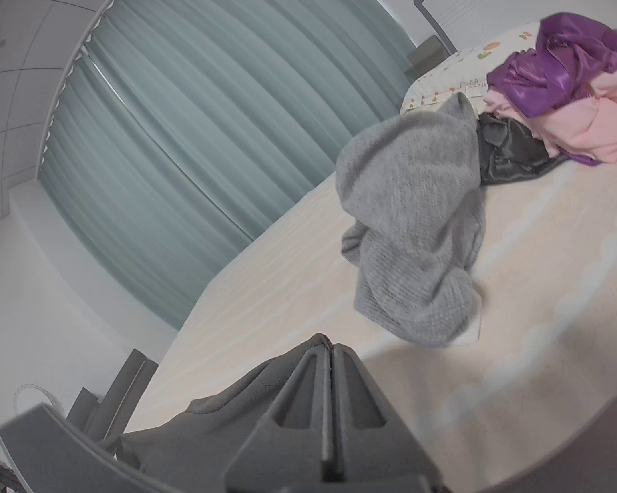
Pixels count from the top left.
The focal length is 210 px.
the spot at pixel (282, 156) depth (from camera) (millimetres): 1253
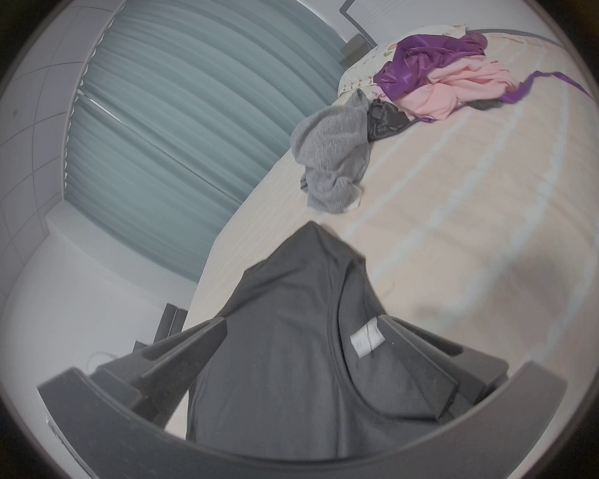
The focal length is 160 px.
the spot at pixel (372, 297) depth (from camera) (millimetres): 153
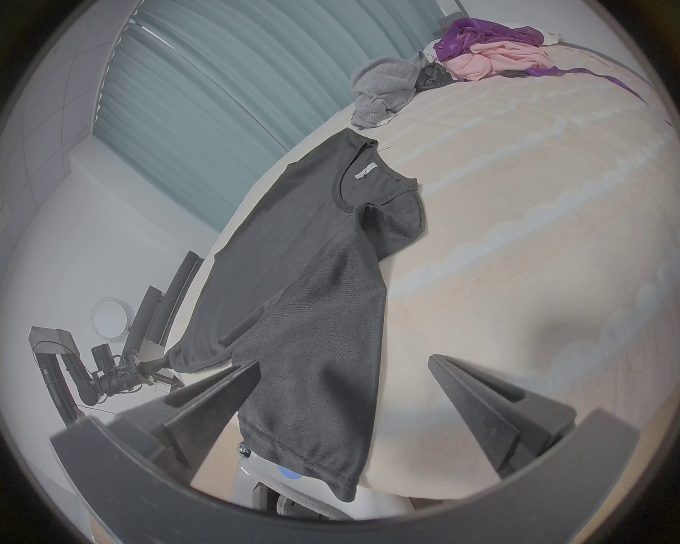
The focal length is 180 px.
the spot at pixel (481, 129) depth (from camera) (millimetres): 131
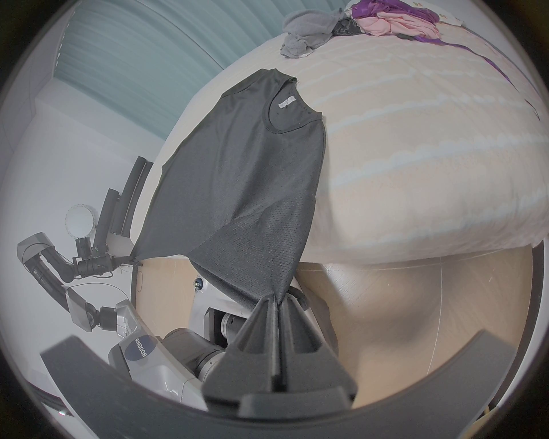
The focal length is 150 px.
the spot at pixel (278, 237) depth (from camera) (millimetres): 121
